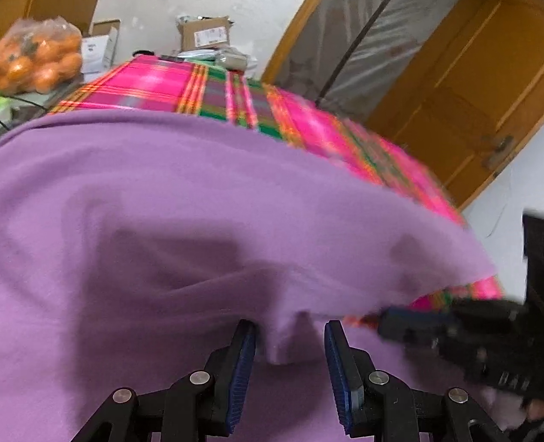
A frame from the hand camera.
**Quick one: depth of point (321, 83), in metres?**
1.53 metres.

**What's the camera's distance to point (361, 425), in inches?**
Its depth is about 2 inches.

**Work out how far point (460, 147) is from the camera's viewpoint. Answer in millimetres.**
945 millimetres or so.

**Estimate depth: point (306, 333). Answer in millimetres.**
Approximately 138 millimetres.

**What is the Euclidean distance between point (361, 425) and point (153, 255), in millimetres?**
132 millimetres or so.

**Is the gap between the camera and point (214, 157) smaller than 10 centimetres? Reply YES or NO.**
NO

